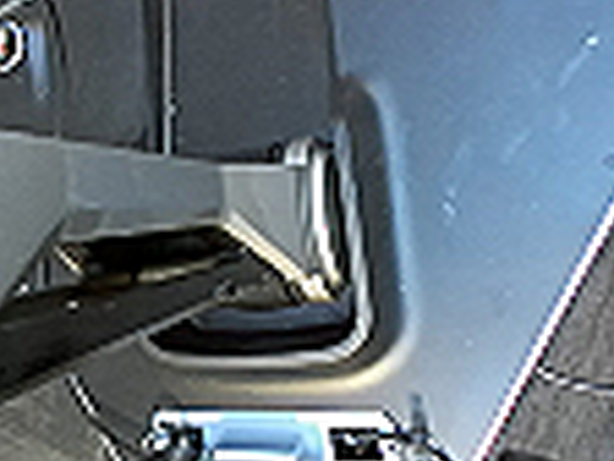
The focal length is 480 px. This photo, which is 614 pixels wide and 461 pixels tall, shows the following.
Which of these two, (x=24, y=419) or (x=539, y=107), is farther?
(x=24, y=419)

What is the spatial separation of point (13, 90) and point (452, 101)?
47.7 cm

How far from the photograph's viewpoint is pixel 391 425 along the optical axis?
37.3 centimetres

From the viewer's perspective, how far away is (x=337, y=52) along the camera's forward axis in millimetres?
406

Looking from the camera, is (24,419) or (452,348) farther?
(24,419)

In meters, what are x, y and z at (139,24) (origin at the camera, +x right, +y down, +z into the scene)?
(-0.171, -0.211, 0.479)

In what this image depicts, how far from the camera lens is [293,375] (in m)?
0.405

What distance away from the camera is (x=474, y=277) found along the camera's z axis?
1.185 ft

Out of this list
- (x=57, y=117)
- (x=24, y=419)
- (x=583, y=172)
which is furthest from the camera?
(x=24, y=419)

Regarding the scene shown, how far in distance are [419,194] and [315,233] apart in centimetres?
8.6

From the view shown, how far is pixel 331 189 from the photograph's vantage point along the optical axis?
365mm

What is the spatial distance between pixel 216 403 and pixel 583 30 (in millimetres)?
415

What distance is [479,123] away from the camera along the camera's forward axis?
0.365 m

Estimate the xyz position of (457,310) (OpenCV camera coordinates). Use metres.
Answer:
(0.110, 0.059, 0.363)

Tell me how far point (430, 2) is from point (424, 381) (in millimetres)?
292

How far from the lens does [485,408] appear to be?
1.161 feet

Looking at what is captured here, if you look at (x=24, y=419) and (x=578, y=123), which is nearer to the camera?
(x=578, y=123)

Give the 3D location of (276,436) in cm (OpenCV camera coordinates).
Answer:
(-2.6, 17.4, 39.9)

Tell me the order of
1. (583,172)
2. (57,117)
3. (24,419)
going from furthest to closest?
(24,419) > (57,117) > (583,172)

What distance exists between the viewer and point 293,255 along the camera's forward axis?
0.337 meters

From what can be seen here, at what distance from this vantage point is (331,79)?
1.348 ft

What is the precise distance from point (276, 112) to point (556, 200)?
23.8cm

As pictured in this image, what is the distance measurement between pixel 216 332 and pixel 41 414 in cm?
69.3
